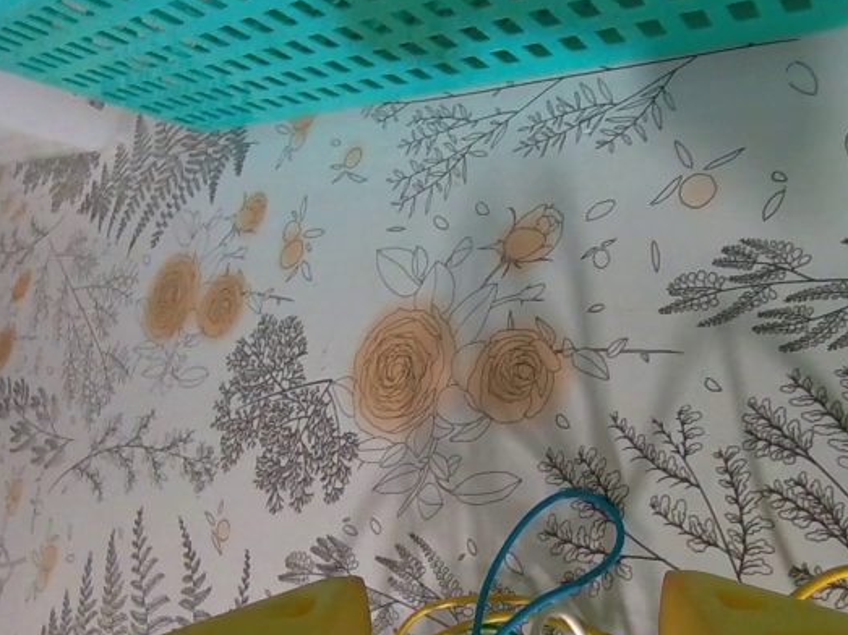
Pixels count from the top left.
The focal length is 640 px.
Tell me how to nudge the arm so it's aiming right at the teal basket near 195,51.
Left 9.4 cm and up 7.8 cm

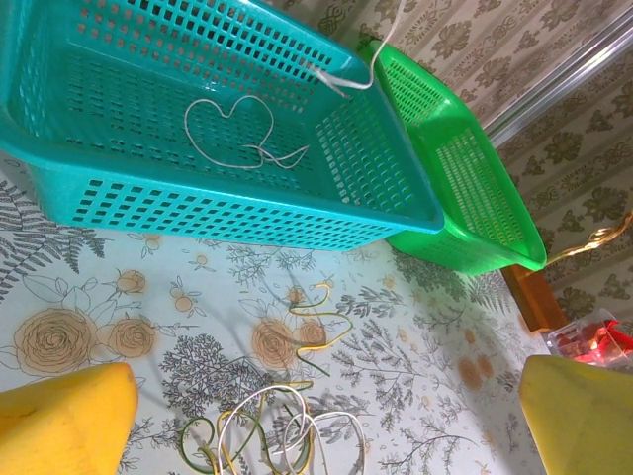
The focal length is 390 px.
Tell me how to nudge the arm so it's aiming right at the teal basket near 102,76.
Left 19.9 cm and up 5.3 cm

